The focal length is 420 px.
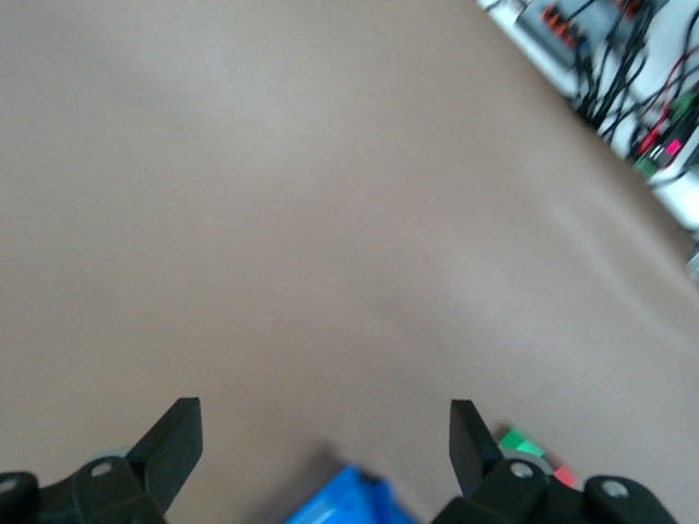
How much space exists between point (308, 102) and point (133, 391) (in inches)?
17.91

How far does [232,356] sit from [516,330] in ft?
1.292

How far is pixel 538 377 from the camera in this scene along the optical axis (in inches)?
23.66

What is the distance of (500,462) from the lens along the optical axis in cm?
11.1

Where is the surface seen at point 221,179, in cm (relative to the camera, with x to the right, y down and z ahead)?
(-16.7, -11.1, 53.7)

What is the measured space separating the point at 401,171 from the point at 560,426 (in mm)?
435

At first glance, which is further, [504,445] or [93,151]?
[504,445]

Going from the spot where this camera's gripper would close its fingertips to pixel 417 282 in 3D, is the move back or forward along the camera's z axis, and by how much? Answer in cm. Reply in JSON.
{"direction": "forward", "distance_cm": 40.4}

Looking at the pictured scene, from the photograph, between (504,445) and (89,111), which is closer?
(89,111)

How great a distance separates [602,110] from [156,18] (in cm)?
55.9

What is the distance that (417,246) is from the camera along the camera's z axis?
0.560 metres

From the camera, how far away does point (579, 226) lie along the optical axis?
0.561m

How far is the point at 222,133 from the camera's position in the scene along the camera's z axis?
0.527 meters

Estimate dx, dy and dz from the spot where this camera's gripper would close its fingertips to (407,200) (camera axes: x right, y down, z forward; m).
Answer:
(0.082, -0.148, 0.384)

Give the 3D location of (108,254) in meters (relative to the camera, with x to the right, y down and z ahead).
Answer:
(-0.318, -0.015, 0.548)

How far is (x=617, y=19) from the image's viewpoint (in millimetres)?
499

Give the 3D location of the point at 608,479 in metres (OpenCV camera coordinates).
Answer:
(0.060, 0.050, 0.099)

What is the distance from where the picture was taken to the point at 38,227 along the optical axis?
21.23 inches

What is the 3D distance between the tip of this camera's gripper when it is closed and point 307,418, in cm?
46.2

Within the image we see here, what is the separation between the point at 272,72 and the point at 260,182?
0.441ft

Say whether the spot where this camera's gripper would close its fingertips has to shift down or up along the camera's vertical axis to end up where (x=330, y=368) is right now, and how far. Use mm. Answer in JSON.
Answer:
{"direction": "down", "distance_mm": 79}

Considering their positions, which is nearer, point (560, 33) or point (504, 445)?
point (560, 33)

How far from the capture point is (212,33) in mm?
507

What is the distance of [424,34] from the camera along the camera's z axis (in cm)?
51.3

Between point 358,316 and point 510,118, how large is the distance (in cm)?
32.2
